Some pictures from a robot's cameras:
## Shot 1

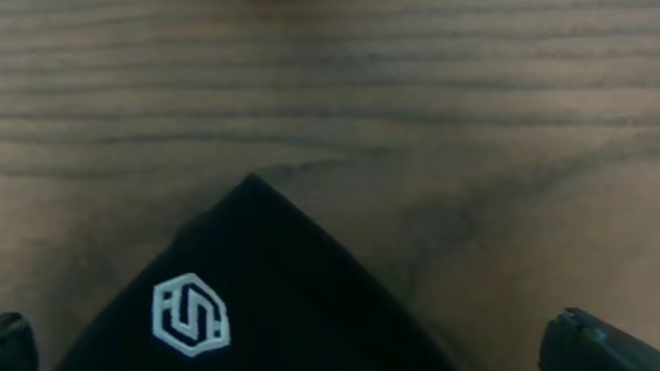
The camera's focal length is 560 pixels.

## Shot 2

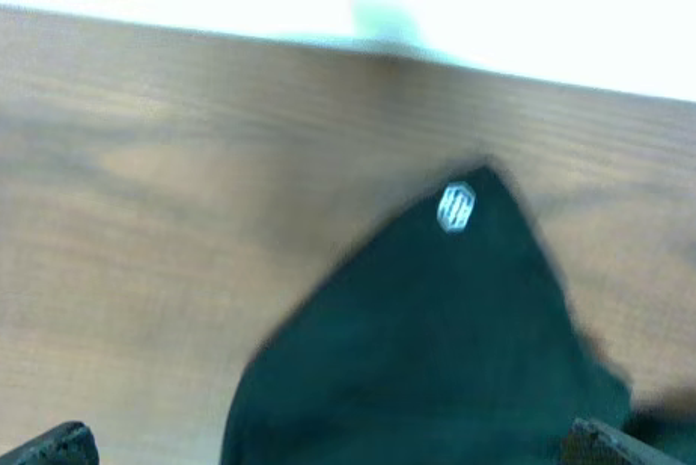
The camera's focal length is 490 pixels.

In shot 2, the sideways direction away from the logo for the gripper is left.
